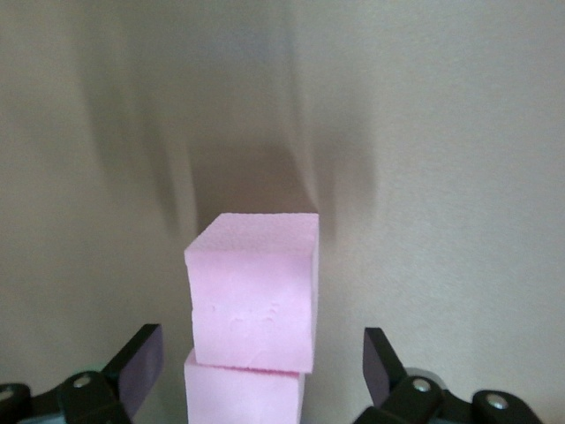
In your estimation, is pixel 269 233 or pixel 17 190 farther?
pixel 17 190

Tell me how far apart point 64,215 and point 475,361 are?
0.922 ft

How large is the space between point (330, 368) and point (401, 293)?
0.072 meters

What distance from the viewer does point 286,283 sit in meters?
0.151

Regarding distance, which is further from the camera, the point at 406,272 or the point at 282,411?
the point at 406,272

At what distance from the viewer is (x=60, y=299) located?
0.803 feet

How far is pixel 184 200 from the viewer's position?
0.209 metres

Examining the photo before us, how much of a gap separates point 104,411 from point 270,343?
86 mm

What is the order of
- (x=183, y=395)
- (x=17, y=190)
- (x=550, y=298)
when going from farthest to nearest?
(x=183, y=395) > (x=17, y=190) > (x=550, y=298)

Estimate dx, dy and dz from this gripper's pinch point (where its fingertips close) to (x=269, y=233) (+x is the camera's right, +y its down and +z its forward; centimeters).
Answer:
(0.3, -5.3, 0.8)

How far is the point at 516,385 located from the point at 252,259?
19.4cm

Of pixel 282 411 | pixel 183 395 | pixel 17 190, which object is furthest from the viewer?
pixel 183 395

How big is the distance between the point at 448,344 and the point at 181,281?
175 millimetres

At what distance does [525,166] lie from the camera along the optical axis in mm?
177

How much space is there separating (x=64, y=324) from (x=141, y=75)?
190 mm

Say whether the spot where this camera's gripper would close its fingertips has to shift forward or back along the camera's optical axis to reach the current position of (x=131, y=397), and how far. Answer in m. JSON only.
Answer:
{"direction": "back", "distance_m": 0.044}

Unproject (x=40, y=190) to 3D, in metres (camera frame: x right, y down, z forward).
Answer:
(-0.160, -0.017, 0.221)

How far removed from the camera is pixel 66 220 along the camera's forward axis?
225mm

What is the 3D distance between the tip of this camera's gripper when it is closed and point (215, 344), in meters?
0.024

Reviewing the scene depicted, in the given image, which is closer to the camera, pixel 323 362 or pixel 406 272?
pixel 406 272

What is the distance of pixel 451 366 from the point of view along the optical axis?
217mm

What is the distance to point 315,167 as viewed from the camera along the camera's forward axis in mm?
192

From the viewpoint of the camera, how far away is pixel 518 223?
18.6cm

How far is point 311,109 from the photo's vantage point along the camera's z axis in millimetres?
184

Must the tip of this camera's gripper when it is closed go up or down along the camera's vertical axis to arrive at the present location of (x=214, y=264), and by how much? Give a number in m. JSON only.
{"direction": "up", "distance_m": 0.040}

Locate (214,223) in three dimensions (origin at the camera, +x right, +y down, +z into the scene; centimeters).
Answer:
(-3.9, 0.5, 19.0)

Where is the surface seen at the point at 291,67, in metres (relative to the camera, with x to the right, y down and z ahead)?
(0.003, -0.078, 0.179)
